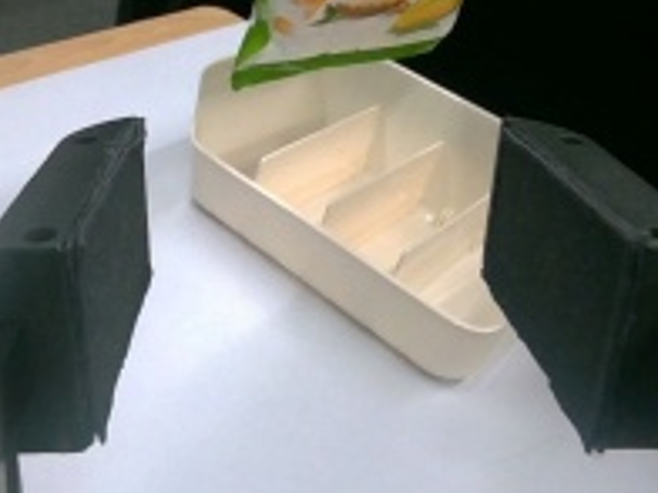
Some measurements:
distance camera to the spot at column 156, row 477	32.0 cm.
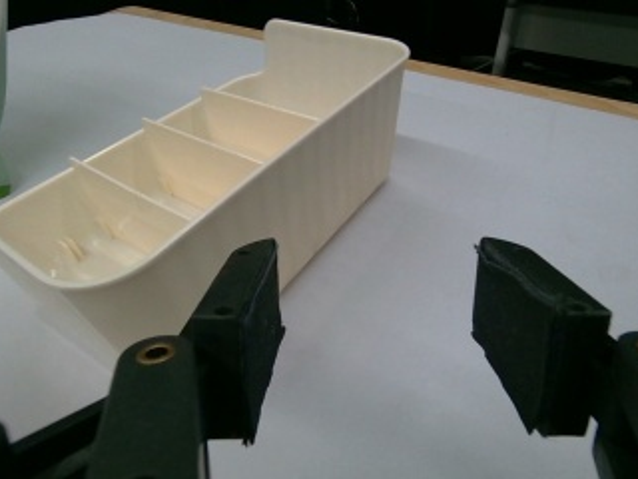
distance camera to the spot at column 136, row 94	44.6 cm.
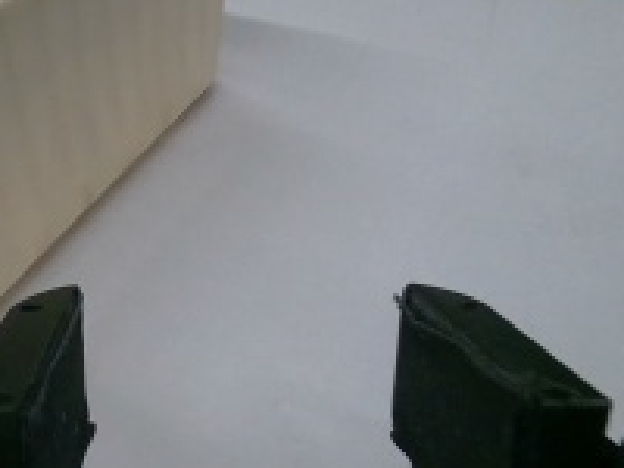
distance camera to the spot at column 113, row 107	21.7 cm.
